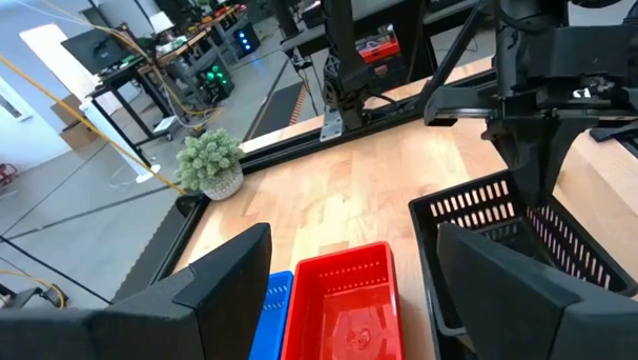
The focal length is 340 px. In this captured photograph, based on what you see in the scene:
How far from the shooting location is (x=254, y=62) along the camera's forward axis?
5548 millimetres

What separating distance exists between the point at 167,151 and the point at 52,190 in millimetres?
1774

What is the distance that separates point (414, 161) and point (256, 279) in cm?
52.5

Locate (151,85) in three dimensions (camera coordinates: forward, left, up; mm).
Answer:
(4374, 2136, 1203)

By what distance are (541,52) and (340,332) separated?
329mm

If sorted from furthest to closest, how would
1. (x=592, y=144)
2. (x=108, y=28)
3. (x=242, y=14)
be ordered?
(x=242, y=14) → (x=108, y=28) → (x=592, y=144)

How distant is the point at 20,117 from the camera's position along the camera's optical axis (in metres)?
4.897

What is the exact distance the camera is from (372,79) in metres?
0.674

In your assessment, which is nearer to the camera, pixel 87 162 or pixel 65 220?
pixel 65 220

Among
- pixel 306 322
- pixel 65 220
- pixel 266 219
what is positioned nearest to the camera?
pixel 306 322

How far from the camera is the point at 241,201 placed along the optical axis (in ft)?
2.353

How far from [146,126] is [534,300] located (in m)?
5.054

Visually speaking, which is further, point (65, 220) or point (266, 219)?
point (65, 220)

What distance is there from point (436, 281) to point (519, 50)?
0.755 feet

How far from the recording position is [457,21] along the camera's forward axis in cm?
95.2

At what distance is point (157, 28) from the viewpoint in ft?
14.568

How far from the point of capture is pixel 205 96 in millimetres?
4823

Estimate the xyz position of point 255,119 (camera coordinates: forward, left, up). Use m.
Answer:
(3.654, 0.672, 0.645)

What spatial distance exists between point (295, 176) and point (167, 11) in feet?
15.416

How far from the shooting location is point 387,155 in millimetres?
629

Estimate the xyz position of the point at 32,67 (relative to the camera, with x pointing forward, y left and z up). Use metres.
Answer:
(4.583, 3.838, 1.498)

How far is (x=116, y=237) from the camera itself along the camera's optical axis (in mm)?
2789
